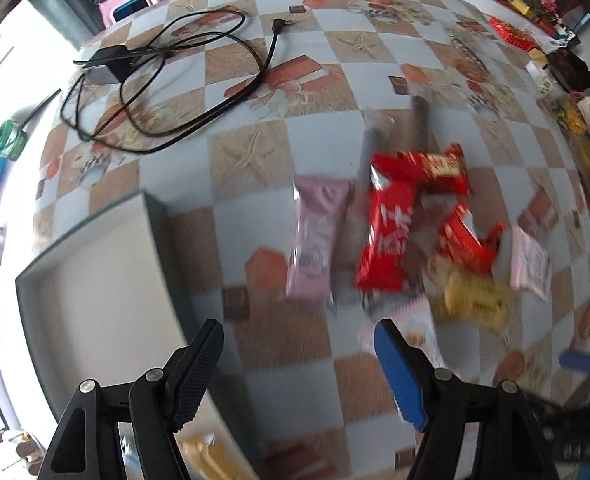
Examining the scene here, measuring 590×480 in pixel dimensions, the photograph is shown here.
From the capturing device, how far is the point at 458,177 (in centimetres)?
15.6

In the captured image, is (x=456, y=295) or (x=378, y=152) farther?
(x=378, y=152)

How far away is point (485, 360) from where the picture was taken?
158mm

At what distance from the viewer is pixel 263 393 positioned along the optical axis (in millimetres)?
159

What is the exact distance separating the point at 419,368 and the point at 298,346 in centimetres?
11.0

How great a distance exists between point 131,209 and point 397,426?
27.2 cm

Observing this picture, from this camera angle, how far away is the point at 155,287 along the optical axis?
169 mm

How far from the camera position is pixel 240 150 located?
0.19 m

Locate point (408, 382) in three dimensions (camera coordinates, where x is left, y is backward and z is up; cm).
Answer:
(-3.6, -6.6, -4.5)

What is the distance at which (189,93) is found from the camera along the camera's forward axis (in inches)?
7.83

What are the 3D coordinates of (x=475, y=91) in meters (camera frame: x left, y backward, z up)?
(-0.207, -0.200, 0.178)

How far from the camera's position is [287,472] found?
0.14m

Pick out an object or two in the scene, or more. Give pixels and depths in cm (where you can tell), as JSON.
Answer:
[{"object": "yellow cake packet", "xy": [475, 301], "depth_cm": 15.3}, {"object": "long pink packet", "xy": [315, 237], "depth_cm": 17.6}, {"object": "grey tray", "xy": [98, 290], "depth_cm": 16.7}, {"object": "flat pink packet", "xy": [531, 263]}]

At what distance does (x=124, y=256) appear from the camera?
0.17 meters

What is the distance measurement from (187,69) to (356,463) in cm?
40.6

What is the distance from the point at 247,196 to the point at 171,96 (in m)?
0.14

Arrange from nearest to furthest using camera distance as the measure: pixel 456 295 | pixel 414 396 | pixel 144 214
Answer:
pixel 414 396 < pixel 456 295 < pixel 144 214
